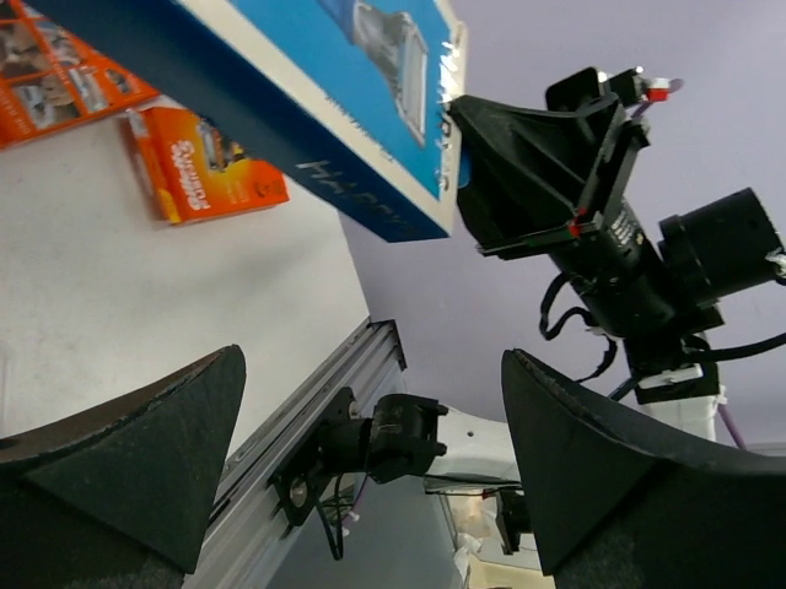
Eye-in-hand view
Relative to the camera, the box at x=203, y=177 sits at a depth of 44.7 cm.
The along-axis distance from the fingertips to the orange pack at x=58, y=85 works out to 23.6 cm.
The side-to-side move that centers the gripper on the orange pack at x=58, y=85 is 22.6 cm to the left.
